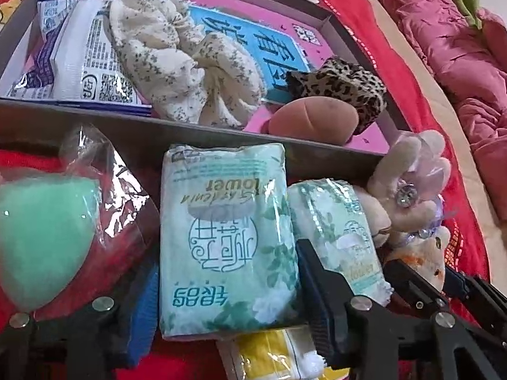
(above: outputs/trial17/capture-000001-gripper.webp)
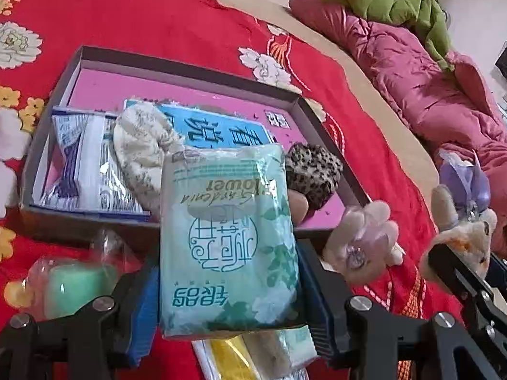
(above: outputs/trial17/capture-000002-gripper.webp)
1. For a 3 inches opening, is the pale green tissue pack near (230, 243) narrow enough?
Yes
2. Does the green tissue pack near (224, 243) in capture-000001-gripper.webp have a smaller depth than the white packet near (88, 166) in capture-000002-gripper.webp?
Yes
